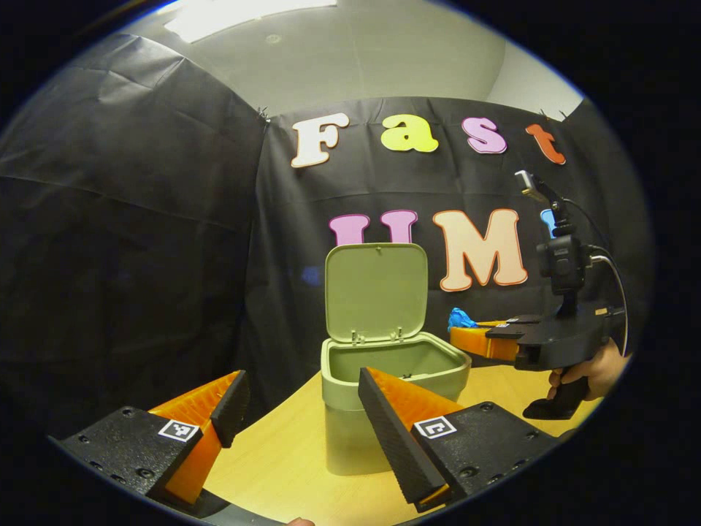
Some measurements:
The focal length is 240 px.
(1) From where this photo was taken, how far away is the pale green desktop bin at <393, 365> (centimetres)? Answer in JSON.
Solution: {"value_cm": 44.1}
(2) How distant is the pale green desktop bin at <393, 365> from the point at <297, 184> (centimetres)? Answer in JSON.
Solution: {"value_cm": 85.0}
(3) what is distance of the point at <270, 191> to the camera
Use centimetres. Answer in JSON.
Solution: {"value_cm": 96.5}
